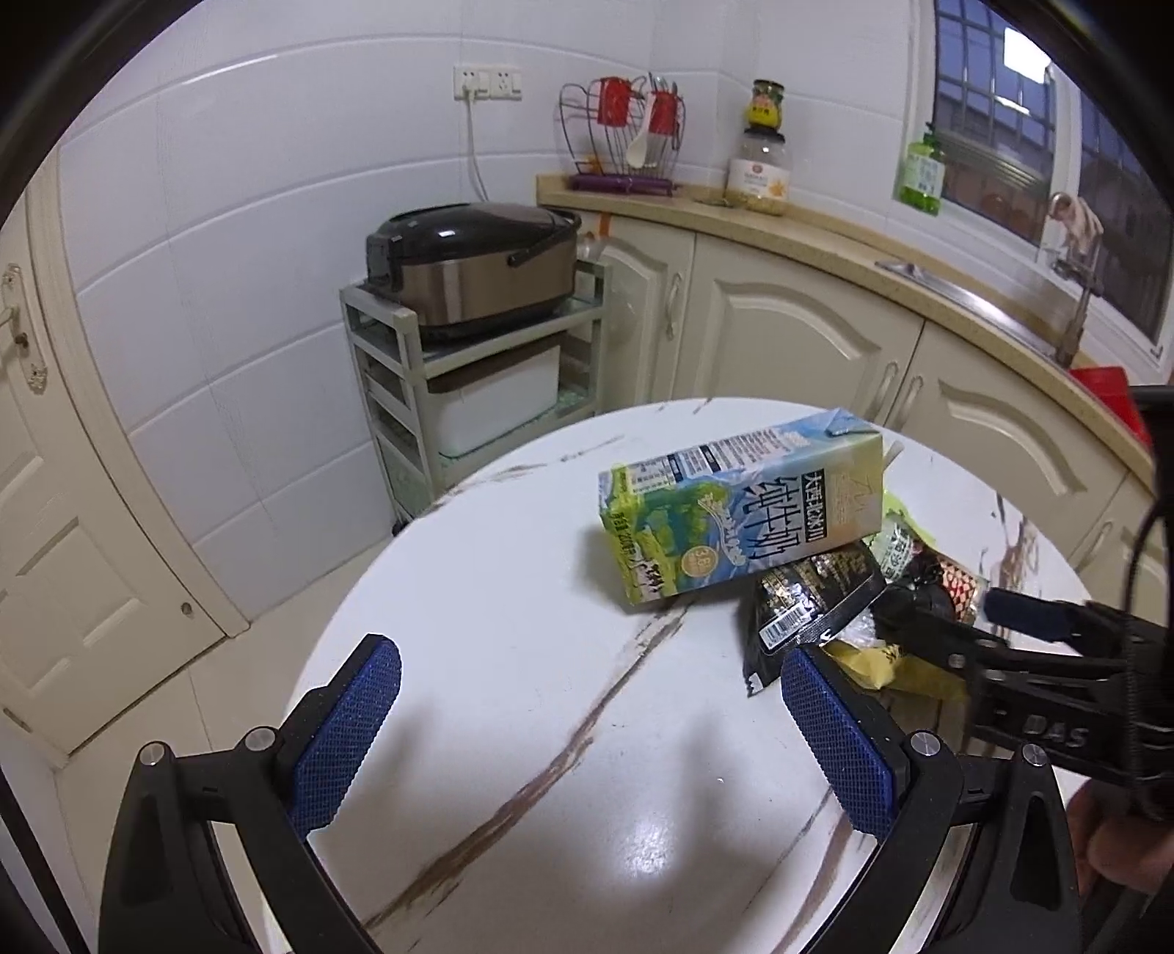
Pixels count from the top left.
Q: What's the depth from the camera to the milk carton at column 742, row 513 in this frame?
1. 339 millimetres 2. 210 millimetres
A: 2
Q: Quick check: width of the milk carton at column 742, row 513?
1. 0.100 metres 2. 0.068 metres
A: 2
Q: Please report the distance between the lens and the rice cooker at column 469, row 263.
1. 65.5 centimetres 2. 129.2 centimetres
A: 1
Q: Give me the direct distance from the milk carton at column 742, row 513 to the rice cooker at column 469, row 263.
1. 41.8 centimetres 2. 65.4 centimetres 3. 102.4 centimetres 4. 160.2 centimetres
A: 2
